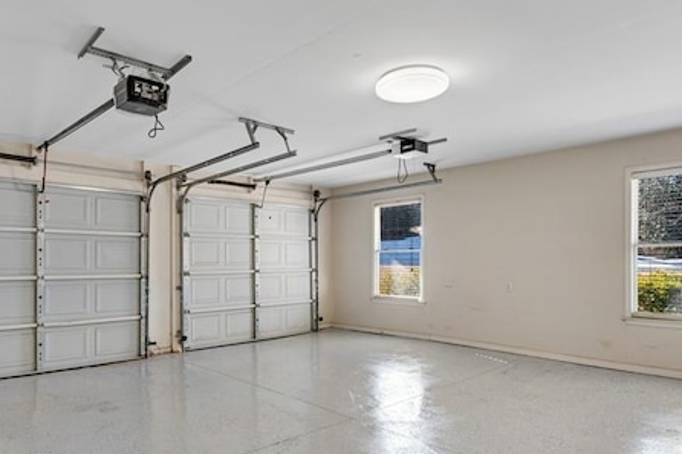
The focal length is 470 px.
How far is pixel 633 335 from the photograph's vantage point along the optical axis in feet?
17.2

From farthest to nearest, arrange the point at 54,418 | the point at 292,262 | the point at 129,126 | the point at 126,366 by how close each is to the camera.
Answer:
the point at 292,262
the point at 126,366
the point at 129,126
the point at 54,418

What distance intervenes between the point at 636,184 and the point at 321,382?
394cm

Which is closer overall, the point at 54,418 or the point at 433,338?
the point at 54,418

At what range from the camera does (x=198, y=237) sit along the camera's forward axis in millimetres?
6321

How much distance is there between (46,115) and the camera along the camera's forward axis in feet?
13.0

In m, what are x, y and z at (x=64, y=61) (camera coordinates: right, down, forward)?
(-1.77, -1.05, 2.92)

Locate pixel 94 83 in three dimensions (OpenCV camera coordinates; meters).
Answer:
(-1.77, -1.02, 3.28)

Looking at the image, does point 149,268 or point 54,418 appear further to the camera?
point 149,268

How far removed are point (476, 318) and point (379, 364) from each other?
1779 millimetres

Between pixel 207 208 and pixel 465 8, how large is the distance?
473 cm

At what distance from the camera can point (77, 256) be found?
16.9ft

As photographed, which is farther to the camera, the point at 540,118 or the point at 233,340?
the point at 233,340

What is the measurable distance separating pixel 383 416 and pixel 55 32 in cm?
333

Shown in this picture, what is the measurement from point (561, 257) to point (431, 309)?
1.95m

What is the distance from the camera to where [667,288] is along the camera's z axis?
203 inches

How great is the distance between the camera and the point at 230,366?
523cm

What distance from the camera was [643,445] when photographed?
315 centimetres

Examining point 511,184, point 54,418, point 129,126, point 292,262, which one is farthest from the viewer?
point 292,262

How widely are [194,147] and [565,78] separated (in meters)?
3.60

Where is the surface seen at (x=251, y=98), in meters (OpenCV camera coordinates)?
(-0.72, -1.01, 3.73)

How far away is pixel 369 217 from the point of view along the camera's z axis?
787cm

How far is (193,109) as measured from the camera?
3914 mm
